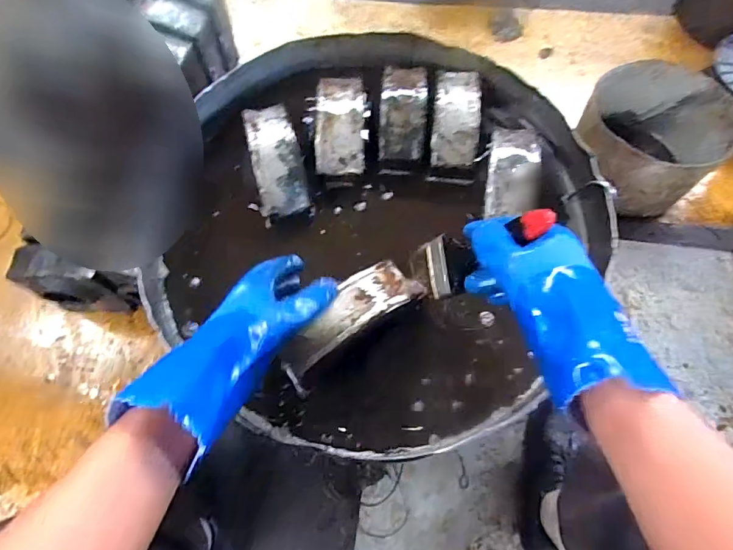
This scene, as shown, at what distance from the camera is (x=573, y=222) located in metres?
0.64

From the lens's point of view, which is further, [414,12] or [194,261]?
[414,12]

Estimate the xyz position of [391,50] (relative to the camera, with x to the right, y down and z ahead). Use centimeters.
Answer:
(3.8, -33.7, 69.0)

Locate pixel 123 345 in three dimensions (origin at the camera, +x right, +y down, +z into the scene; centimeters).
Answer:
(-49.0, 14.2, 92.5)

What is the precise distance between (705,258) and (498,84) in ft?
2.08

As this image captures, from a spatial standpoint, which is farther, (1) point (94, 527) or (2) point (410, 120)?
(2) point (410, 120)

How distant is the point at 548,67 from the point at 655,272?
0.62 m

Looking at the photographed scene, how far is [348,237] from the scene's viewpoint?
616mm

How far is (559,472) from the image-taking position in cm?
71.5

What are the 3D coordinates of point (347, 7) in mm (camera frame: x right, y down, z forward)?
(-52, -745, 1279)

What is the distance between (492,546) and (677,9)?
1.43m

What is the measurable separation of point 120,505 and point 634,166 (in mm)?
980

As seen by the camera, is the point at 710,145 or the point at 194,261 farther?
the point at 710,145

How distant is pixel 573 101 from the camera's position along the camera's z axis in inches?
43.99

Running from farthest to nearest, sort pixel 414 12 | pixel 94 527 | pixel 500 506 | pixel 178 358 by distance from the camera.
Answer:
pixel 414 12, pixel 500 506, pixel 178 358, pixel 94 527

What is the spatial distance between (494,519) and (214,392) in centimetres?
62.4

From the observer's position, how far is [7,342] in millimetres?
924

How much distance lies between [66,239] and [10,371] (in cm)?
33.1

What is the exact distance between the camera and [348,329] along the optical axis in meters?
0.50

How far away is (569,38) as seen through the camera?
1.27 metres

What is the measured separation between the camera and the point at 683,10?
1.22m

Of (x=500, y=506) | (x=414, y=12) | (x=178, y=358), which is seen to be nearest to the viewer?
(x=178, y=358)

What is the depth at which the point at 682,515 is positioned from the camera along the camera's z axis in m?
0.28
